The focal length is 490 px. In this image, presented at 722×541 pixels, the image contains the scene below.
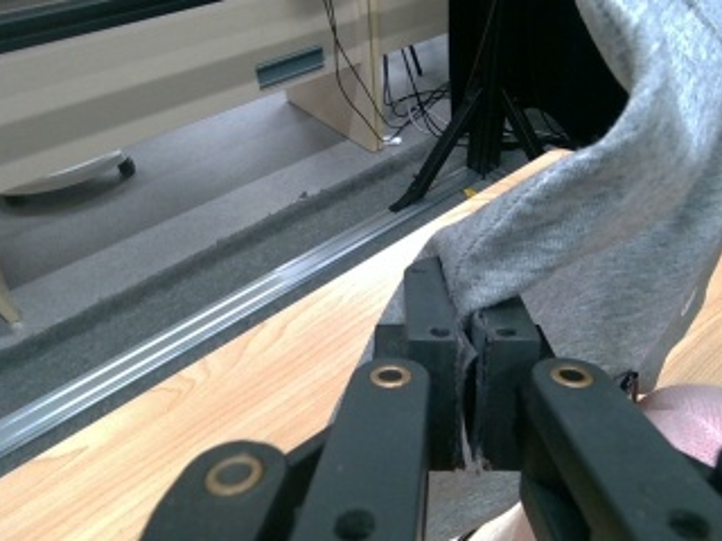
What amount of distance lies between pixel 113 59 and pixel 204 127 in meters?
0.799

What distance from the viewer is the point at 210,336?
3.931 feet

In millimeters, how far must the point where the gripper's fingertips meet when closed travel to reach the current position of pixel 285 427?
282

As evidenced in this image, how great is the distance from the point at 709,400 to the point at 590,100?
143.9cm

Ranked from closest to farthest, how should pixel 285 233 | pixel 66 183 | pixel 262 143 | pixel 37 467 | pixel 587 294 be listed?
pixel 587 294, pixel 37 467, pixel 285 233, pixel 66 183, pixel 262 143

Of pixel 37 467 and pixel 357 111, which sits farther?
pixel 357 111

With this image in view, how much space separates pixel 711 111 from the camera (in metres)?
0.091

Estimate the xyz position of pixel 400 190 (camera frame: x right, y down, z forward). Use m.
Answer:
(0.127, -0.253, 1.545)

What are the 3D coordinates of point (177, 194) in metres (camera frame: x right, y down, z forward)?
(-0.579, -0.240, 1.605)

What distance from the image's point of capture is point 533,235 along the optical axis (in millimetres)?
92

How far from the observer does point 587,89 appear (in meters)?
1.353

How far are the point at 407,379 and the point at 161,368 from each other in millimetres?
1187

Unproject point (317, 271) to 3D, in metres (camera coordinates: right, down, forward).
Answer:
(-0.114, 0.003, 1.322)

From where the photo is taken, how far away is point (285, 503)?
0.188 feet

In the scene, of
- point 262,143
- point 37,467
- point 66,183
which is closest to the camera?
point 37,467

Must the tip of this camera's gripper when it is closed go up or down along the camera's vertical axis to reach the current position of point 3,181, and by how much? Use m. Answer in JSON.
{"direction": "up", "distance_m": 0.198}

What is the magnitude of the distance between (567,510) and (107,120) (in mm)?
1308

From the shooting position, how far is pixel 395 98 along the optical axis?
1.969m

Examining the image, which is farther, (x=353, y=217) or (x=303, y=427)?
(x=353, y=217)

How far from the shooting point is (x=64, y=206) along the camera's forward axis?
1601 mm

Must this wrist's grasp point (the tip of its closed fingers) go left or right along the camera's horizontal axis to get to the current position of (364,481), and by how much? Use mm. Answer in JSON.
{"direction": "left", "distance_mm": 19}

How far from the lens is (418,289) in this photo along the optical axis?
0.331ft

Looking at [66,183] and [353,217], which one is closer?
[353,217]

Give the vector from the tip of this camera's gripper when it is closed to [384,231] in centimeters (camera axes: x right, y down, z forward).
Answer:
(5.2, -12.2, 130.6)

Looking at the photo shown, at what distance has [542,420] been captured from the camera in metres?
0.066

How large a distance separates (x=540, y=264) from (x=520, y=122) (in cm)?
144.8

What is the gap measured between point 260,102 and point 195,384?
1819 millimetres
